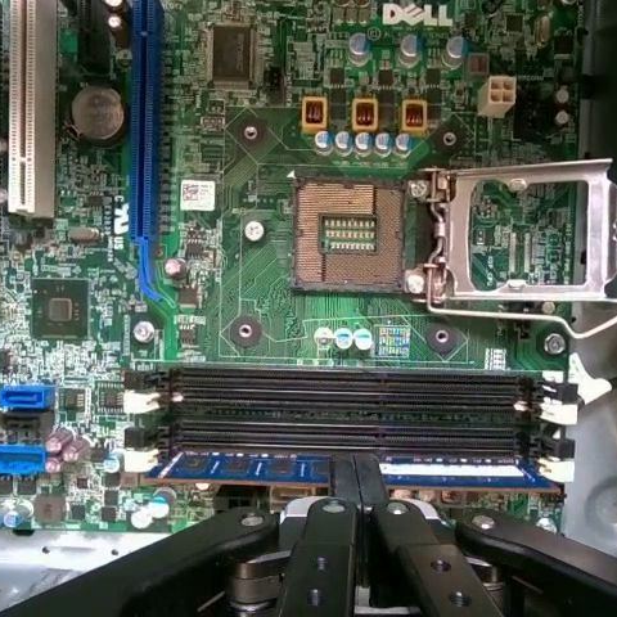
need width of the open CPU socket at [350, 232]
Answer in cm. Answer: About 4.1 cm.
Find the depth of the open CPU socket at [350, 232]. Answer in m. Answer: Somewhere near 0.192 m.
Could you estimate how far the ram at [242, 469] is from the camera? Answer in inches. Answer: 7.1 in or so.
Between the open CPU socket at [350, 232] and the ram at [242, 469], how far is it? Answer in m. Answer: It's about 0.095 m.
